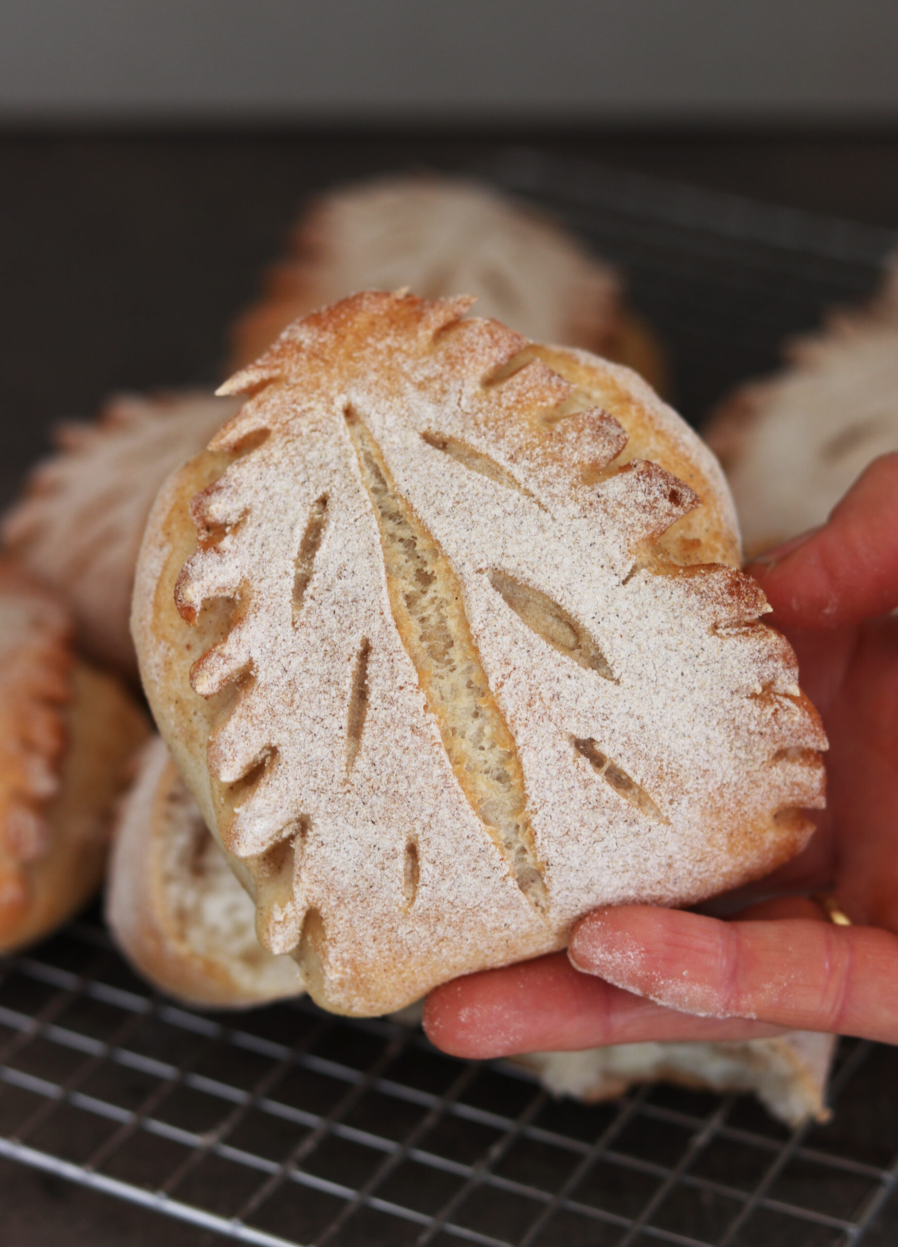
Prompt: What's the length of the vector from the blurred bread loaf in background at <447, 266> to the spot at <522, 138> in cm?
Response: Roughly 22.3 cm.

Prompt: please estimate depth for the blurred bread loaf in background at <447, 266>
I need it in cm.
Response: Roughly 53.7 cm.

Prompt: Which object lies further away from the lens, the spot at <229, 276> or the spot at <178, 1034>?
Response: The spot at <229, 276>.

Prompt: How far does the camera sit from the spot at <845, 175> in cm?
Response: Roughly 70.9 cm.

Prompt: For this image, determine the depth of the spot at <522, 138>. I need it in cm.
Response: Roughly 74.3 cm.

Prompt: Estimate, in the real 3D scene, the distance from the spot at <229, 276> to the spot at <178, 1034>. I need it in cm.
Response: Roughly 34.2 cm.

